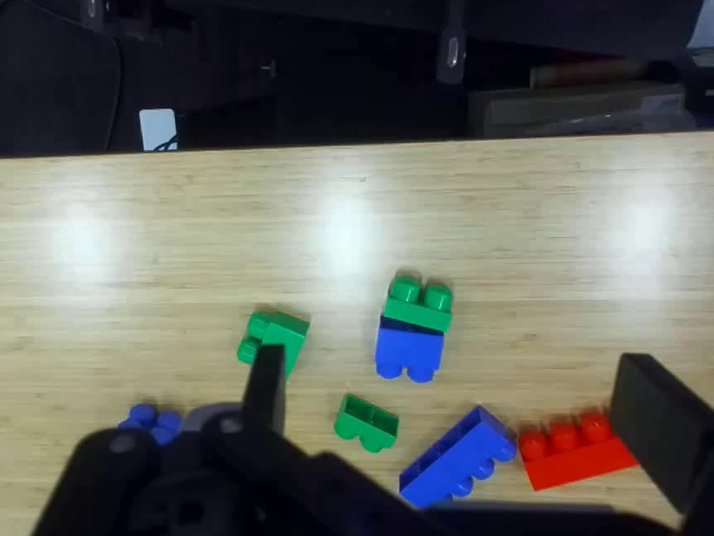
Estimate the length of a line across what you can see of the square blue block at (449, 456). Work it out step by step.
Real span: about 6.0 cm
Endpoints: (436, 442), (473, 482)
Span in the image = sqrt((473 - 436)^2 + (482 - 442)^2) = 54 px
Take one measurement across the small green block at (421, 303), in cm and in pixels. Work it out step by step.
Real span: about 6.0 cm
Endpoints: (388, 295), (449, 310)
Span in the image = sqrt((449 - 388)^2 + (310 - 295)^2) = 63 px
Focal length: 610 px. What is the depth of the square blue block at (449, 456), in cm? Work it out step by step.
Distance from the camera = focal length * real span / span in the image = 610 * 6.0 / 54 = 67.8 cm
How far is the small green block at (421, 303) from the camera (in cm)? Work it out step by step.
Distance from the camera = focal length * real span / span in the image = 610 * 6.0 / 63 = 58.1 cm
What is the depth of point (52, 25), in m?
1.450
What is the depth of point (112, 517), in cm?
8.9
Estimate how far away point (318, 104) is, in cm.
145.4
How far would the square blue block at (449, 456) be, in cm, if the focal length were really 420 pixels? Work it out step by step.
Distance from the camera = focal length * real span / span in the image = 420 * 6.0 / 54 = 46.7 cm
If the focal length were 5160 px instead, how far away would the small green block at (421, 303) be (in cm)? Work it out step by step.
Distance from the camera = focal length * real span / span in the image = 5160 * 6.0 / 63 = 491.4 cm
